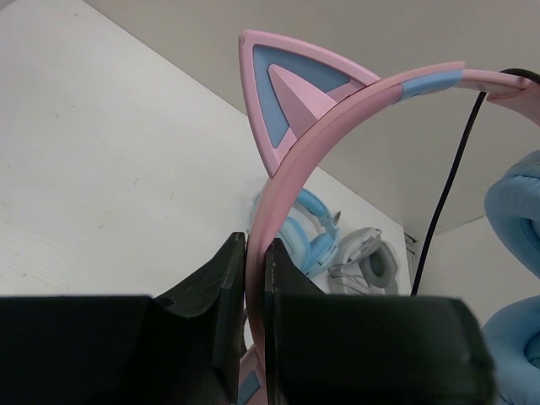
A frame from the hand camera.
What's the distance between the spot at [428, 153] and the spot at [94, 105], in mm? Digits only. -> 740
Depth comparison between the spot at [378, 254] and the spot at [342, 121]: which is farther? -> spot at [378, 254]
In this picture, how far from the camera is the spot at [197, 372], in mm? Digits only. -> 62
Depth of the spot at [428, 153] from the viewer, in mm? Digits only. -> 820
